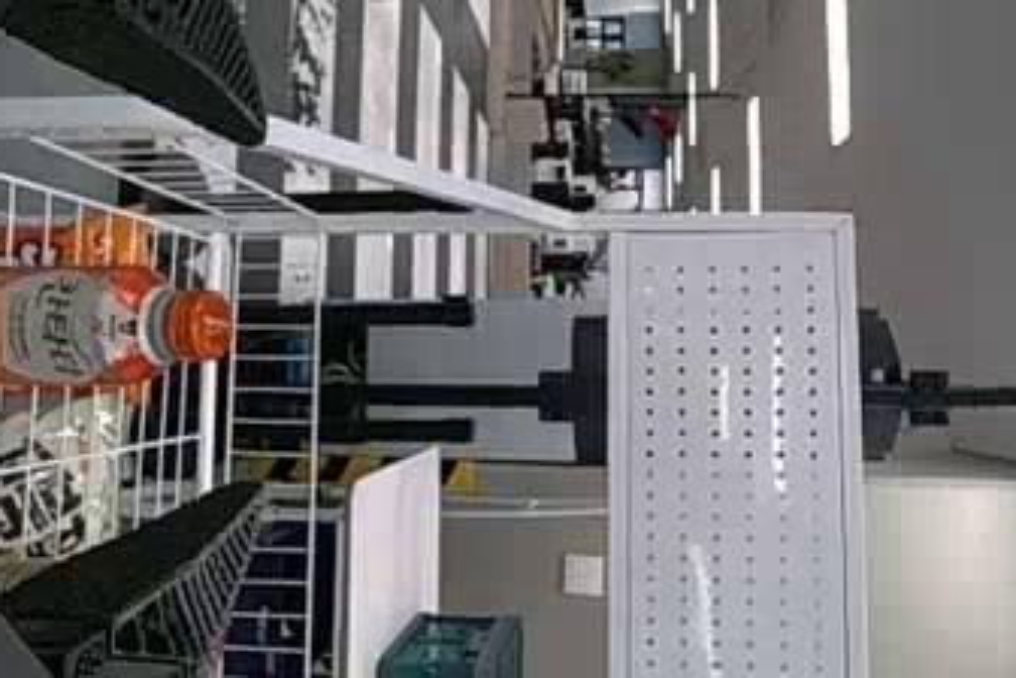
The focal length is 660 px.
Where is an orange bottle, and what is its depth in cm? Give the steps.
Position in the image: (86, 325)
Edge pixels: (105, 267), (105, 382)
Apparent size = 382 − 267 = 115 px
Physical size ≈ 5.9 cm
Depth = focal length × physical size ÷ apparent size = 660 × 5.9 ÷ 115 = 33.9 cm
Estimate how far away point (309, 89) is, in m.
2.691
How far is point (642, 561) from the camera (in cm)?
50.9
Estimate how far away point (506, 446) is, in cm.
215.0
